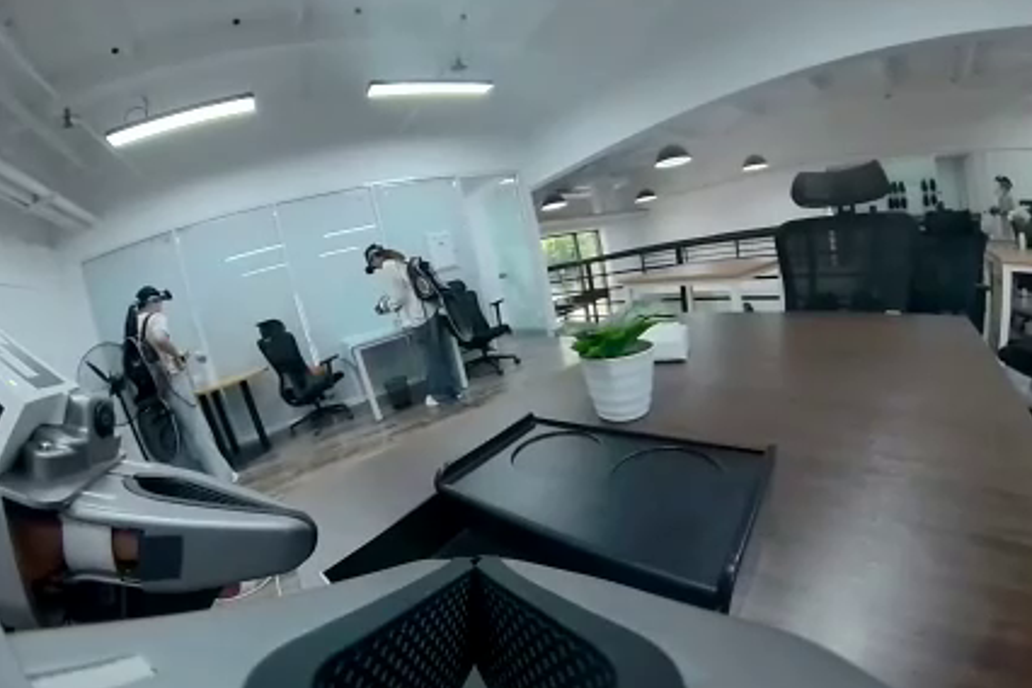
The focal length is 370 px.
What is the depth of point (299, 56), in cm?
235.7
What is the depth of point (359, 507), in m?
0.438
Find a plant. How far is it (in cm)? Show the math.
Location: (611, 340)
Opposite edges: (575, 336), (640, 336)
Span in pixels = 640 - 575 = 65 px
Real span: about 8.9 cm
Depth = focal length * real span / span in pixels = 370 * 8.9 / 65 = 50.7 cm
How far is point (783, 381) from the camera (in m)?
0.466
